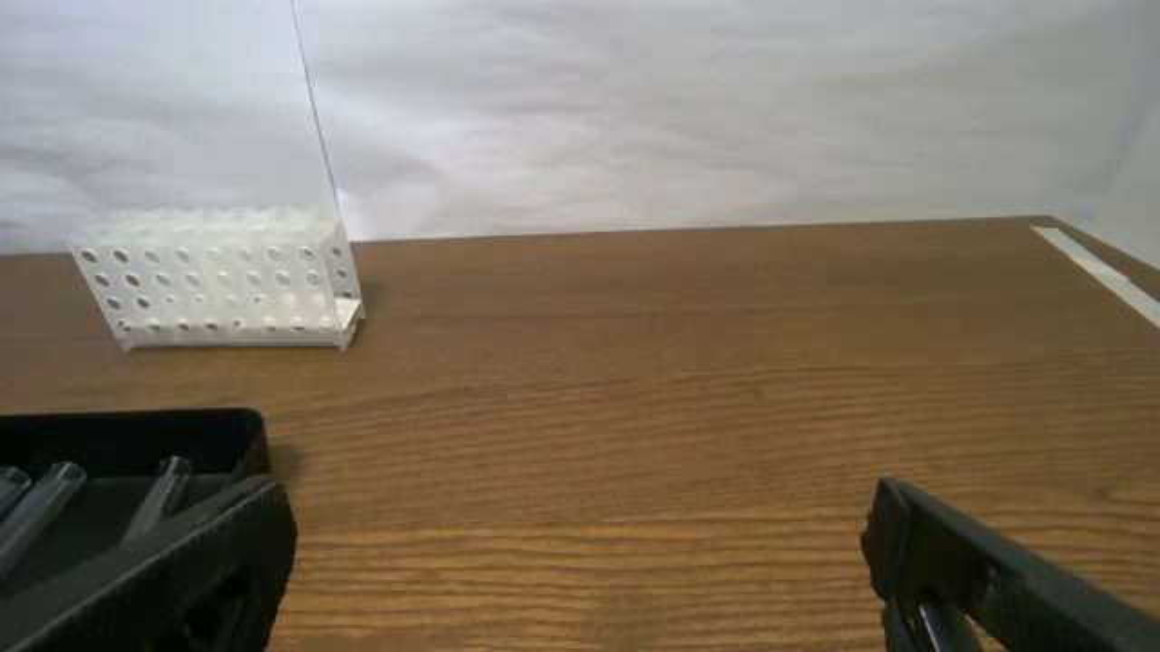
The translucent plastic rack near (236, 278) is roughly 10.2 centimeters across.
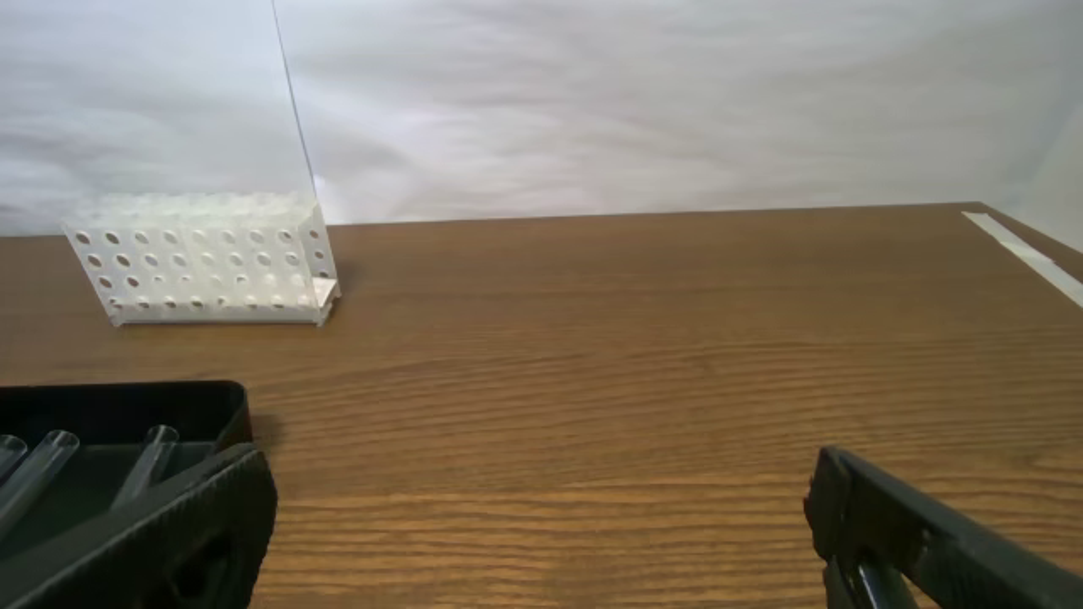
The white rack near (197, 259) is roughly 10.3 centimeters across.
